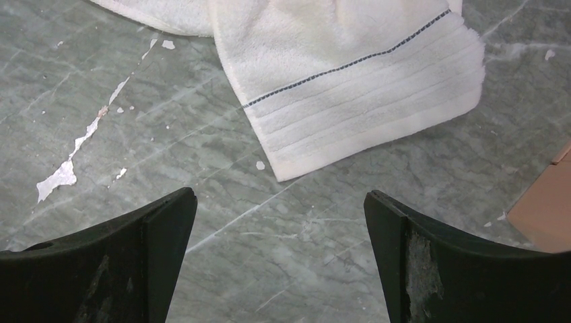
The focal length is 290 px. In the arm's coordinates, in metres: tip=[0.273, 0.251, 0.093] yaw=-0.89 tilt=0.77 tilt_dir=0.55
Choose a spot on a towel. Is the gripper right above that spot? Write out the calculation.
Towel: pixel (353, 72)
Spot straight below the gripper: (271, 172)
Offset right in the picture ~ 0.065 m
Offset up in the picture ~ 0.079 m
Picture right, in the arm's axes = (cos(yaw), sin(yaw)) = (cos(-0.89), sin(-0.89)) = (0.629, -0.777)
Picture up, in the arm's axes = (-sin(yaw), cos(yaw)) = (0.777, 0.629)
Move = offset right * picture right + offset up * picture up = 0.065 * (0.629, -0.777) + 0.079 * (0.777, 0.629) = (0.102, -0.001) m
New position = tip + move = (0.273, 0.251) + (0.102, -0.001) = (0.375, 0.250) m
Length of the move = sqrt(0.102**2 + (-0.001)**2) = 0.102 m
Lined up (within 0.02 m)? 0.102 >= 0.02, so no
